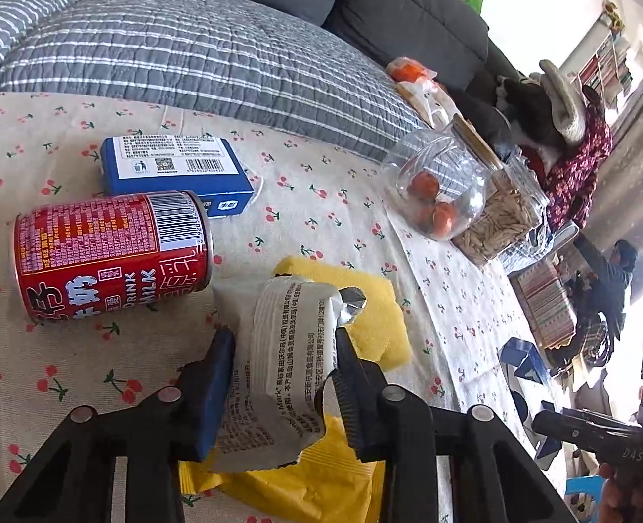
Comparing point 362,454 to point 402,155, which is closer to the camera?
point 362,454

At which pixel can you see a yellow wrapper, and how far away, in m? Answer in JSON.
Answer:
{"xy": [317, 489], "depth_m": 0.116}

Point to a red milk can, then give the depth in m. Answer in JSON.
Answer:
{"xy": [109, 257], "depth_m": 0.091}

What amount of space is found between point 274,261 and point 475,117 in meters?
0.86

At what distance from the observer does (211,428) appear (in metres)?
0.07

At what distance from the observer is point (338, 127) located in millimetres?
331

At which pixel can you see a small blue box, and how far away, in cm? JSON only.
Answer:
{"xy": [179, 172], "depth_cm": 16.0}

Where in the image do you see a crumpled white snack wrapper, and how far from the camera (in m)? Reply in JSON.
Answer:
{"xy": [287, 360], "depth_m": 0.095}

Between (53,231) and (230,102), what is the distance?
0.24 metres

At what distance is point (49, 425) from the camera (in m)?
0.07

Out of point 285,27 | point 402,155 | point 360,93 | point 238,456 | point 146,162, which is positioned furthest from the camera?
point 285,27

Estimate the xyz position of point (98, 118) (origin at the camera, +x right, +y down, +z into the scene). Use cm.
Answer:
(-16.6, -11.0, 16.5)

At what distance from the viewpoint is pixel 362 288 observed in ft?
0.61

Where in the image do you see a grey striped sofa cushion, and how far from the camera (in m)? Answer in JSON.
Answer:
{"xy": [144, 39], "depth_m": 0.196}

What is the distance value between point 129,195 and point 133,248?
1.11 inches

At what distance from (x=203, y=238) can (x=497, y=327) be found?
373mm

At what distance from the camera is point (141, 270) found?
10.2 centimetres

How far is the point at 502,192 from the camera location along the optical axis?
1.120 feet

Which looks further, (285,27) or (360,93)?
(285,27)

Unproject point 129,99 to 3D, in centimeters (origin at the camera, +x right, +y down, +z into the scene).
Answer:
(-17.1, -15.1, 20.7)

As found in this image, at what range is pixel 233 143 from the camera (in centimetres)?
23.6

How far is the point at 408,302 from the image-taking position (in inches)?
9.92
